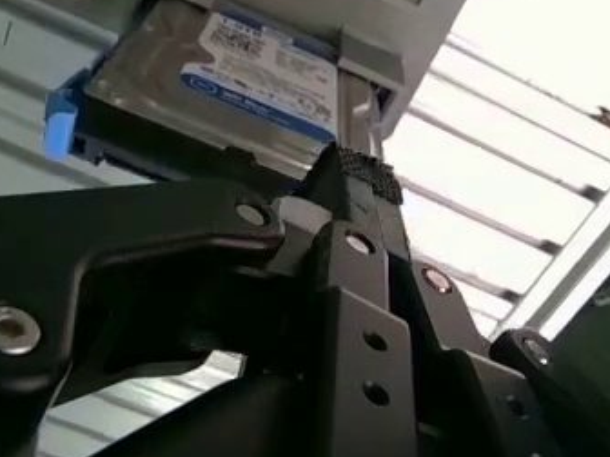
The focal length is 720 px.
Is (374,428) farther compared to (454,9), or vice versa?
(454,9)

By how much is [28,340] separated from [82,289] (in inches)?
0.61

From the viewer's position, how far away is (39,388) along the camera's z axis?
71 millimetres

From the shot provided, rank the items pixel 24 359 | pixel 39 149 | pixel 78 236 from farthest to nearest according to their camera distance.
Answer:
pixel 39 149 > pixel 78 236 > pixel 24 359

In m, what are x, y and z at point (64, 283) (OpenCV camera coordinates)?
(-0.028, 0.006, 0.083)

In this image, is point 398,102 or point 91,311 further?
point 398,102

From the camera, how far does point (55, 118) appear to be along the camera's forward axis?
0.204m

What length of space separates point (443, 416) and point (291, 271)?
33 mm

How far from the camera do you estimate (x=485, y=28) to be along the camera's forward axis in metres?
0.350

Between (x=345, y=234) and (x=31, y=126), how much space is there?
311mm

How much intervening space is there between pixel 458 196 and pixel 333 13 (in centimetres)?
12.6

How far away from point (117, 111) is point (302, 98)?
8.3 centimetres

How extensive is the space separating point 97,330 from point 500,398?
0.056 m

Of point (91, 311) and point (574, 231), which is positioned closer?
point (91, 311)

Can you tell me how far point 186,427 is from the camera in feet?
0.260

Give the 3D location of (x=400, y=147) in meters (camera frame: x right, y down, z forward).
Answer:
(0.051, -0.043, 0.386)

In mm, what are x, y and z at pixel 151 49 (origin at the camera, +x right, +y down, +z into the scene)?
(-54, -63, 252)

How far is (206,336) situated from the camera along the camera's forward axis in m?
0.111

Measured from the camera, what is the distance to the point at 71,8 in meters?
0.347

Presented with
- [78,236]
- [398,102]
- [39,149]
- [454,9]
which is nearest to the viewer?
[78,236]

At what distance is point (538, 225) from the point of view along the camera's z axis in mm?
409

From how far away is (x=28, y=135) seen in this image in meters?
0.392

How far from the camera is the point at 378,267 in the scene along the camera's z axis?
0.397 ft
